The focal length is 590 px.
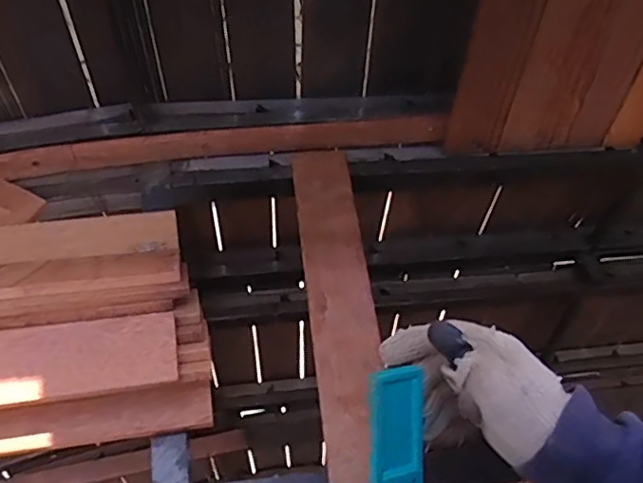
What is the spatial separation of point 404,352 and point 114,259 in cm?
30.0

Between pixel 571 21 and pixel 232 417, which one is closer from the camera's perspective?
pixel 571 21

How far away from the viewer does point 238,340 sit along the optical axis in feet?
3.418

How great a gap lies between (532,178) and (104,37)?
1.812 ft

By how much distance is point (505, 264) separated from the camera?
91.3 centimetres

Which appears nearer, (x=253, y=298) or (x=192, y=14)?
(x=192, y=14)

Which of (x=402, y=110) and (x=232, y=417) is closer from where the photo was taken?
(x=402, y=110)

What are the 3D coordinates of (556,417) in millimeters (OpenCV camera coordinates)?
(161, 121, 406)

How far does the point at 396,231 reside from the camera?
34.30 inches

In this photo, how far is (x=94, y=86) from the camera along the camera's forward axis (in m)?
0.657

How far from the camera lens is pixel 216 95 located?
0.682 metres

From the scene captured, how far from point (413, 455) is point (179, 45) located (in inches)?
19.01

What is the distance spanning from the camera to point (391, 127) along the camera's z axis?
0.705 meters

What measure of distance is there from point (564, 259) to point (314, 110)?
0.473m

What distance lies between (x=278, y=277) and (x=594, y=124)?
1.522 ft

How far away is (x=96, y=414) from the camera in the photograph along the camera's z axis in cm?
51.2

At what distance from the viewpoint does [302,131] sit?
68.8 cm

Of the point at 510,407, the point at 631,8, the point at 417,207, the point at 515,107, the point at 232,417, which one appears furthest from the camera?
the point at 232,417

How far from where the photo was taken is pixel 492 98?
679 millimetres

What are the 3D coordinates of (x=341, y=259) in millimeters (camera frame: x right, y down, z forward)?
(20, 19, 607)

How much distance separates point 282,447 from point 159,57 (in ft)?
2.784

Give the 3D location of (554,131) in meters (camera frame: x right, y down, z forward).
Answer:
(0.280, -0.132, 0.710)

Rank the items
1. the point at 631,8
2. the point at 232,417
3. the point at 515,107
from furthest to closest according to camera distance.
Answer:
the point at 232,417 → the point at 515,107 → the point at 631,8
